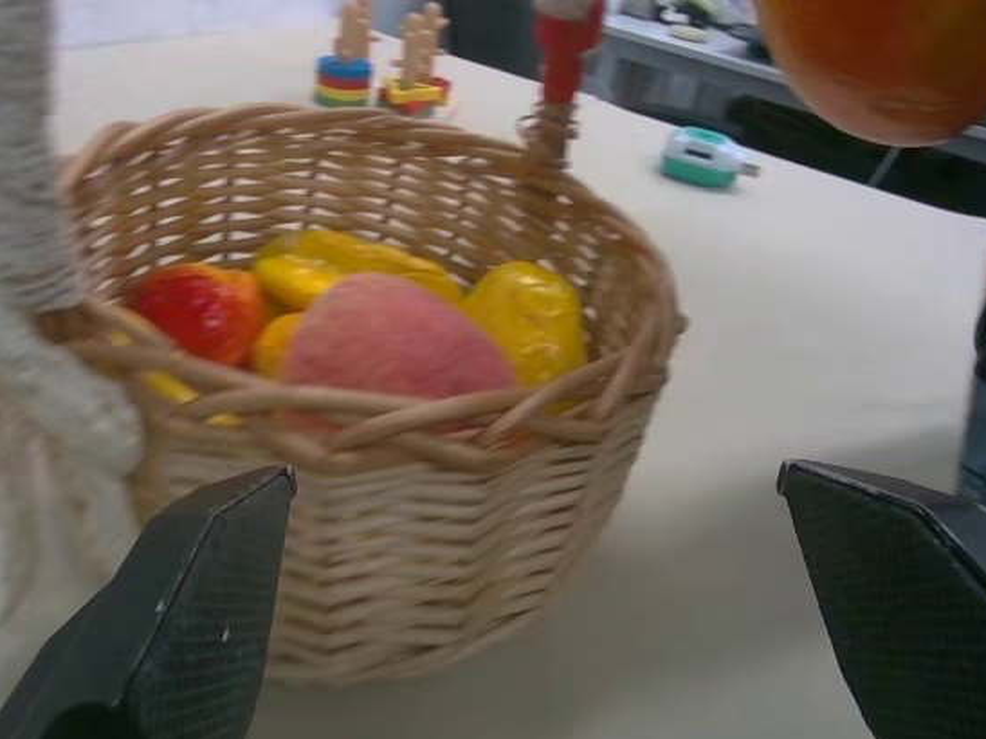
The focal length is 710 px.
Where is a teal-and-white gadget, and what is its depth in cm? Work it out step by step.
Location: (705, 157)
Edge pixels: (663, 148), (758, 172)
Size in the image = sqrt((758 - 663)^2 + (172 - 148)^2) = 98 px
Real size ≈ 8.8 cm
Depth = focal length * real size / size in the image = 710 * 8.8 / 98 = 63.8 cm
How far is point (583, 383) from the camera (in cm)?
16.8
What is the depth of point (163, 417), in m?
0.149
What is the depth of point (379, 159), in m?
0.291
